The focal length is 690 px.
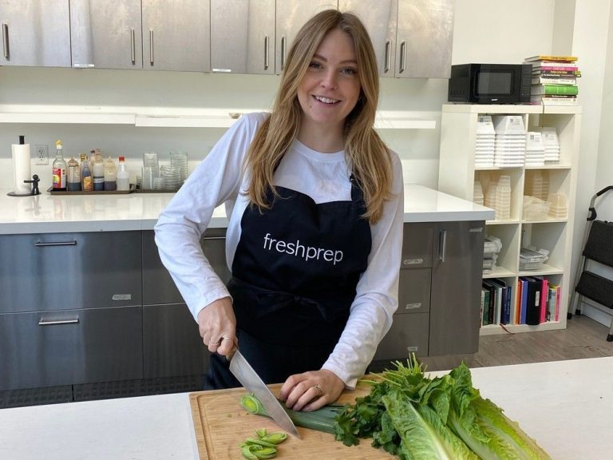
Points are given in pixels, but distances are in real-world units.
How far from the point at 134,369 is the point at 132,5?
67.5 inches

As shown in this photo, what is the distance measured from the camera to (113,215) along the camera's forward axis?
304 cm

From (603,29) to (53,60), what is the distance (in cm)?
329

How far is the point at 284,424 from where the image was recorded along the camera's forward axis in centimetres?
126

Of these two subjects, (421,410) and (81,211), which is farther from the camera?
(81,211)

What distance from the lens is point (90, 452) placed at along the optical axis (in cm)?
120

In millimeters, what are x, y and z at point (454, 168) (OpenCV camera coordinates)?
(882, -364, 4086)

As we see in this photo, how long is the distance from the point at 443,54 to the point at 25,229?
7.60 ft

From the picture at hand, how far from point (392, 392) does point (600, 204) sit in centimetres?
376

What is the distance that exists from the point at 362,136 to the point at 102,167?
7.43ft

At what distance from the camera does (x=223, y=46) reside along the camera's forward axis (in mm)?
3443

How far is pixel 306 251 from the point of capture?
1.64 metres

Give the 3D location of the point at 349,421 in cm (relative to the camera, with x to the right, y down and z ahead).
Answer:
(8, 35, 124)

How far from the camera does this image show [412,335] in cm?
346

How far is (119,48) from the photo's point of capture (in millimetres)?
3312

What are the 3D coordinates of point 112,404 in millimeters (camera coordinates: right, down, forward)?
(-389, 350, 1378)

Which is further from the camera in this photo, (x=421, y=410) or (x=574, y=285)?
(x=574, y=285)

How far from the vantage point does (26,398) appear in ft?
10.5

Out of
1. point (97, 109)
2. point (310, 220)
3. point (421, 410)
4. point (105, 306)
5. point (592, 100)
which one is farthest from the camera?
point (592, 100)

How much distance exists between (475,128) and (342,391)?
2802 mm

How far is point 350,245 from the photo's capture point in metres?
1.66

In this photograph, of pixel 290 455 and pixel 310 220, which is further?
pixel 310 220

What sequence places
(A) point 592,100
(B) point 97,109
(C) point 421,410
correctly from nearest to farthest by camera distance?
(C) point 421,410
(B) point 97,109
(A) point 592,100
